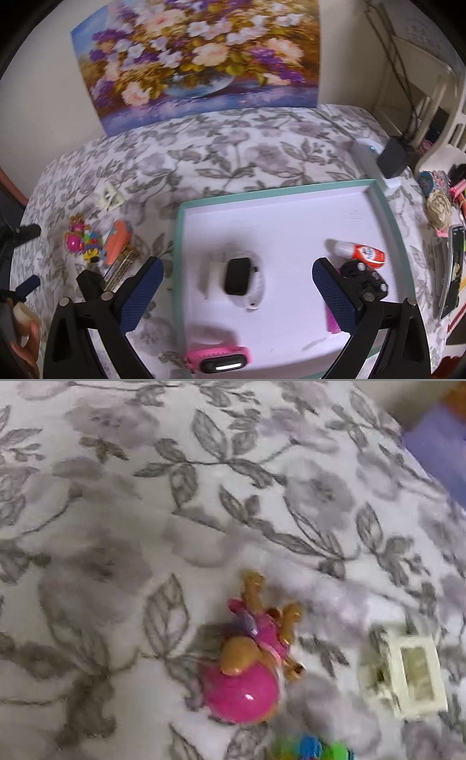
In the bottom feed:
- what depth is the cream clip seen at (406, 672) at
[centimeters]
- It's roughly 25 centimeters from the lens.
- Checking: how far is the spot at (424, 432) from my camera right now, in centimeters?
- Maybe 41 centimeters.
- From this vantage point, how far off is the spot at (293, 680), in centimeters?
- Roughly 24 centimeters.
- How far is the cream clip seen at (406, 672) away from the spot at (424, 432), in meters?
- Somewhere around 0.28 meters.
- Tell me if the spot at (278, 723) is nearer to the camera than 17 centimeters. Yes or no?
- No.
